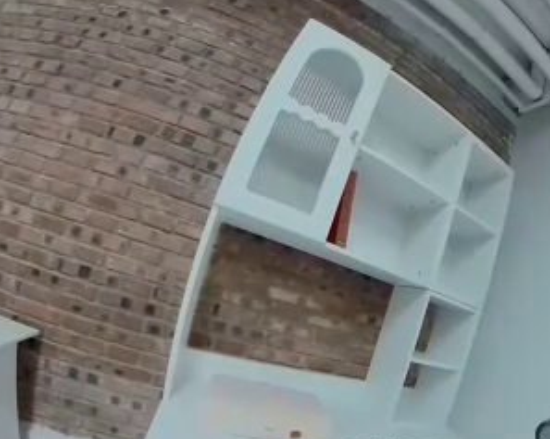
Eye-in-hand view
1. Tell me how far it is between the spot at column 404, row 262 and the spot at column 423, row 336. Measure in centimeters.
About 36.2 cm.
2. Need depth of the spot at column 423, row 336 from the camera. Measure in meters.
About 1.010 m.
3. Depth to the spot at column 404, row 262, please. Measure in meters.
About 1.004 m.
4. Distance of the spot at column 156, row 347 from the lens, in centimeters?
About 89.2 cm.
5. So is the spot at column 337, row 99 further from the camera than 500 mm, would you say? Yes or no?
Yes.
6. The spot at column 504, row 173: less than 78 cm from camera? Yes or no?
No.
